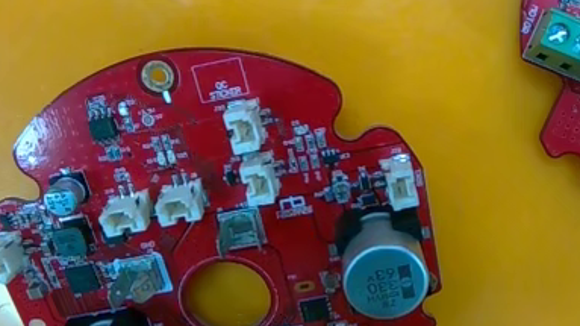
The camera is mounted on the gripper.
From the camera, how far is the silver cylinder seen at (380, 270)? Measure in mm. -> The depth is 109 mm.
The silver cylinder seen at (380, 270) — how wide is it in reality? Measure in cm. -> I'd estimate 1.5 cm.
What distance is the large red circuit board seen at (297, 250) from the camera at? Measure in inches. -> 4.9 in or so.
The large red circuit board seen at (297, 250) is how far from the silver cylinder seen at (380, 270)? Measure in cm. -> They're about 2.3 cm apart.
